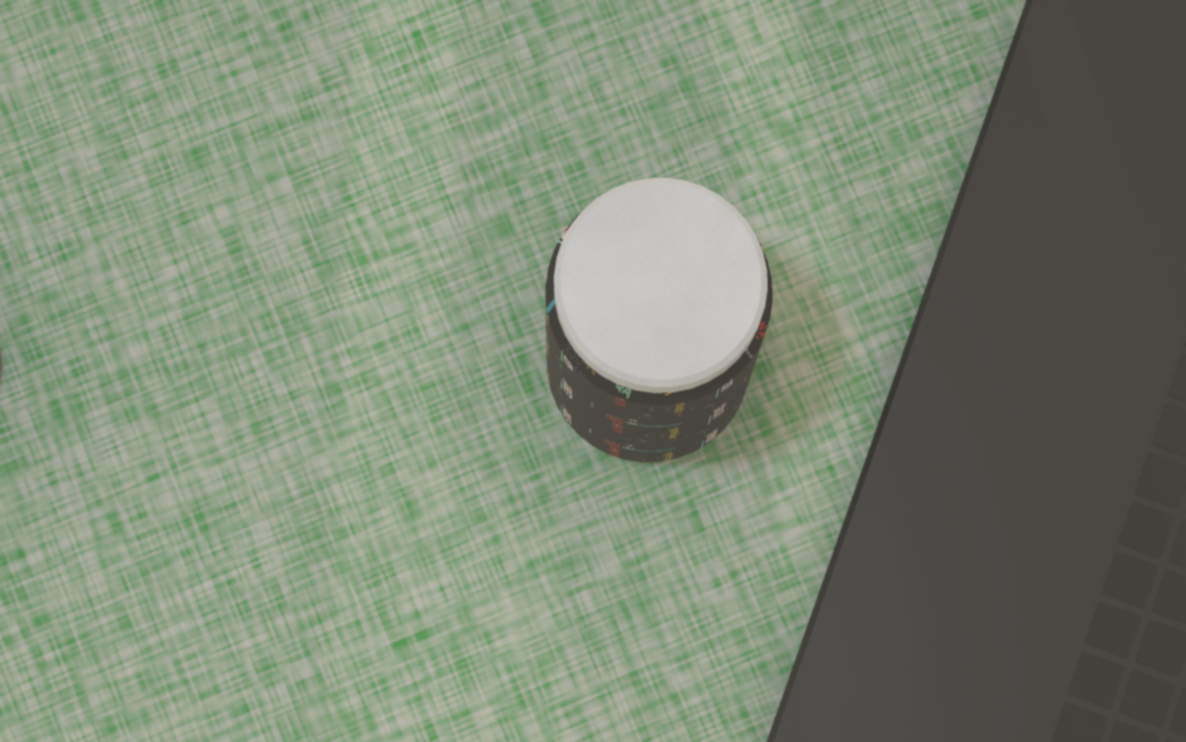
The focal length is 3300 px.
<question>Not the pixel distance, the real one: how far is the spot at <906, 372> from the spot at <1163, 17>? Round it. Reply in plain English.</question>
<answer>Best guess: 16 cm.</answer>
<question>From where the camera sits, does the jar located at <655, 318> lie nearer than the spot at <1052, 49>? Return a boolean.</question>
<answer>True</answer>
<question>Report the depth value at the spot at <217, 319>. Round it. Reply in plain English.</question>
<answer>The spot at <217, 319> sits about 120 cm away.</answer>
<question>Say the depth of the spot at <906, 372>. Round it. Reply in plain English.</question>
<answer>Looks like 119 cm.</answer>
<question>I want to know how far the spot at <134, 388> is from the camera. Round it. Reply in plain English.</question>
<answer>About 119 cm from the camera.</answer>
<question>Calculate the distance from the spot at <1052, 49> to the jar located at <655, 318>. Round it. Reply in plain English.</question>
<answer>Just about 24 cm.</answer>
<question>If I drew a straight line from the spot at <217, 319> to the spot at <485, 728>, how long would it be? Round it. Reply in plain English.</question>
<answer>Around 18 cm, point to point.</answer>
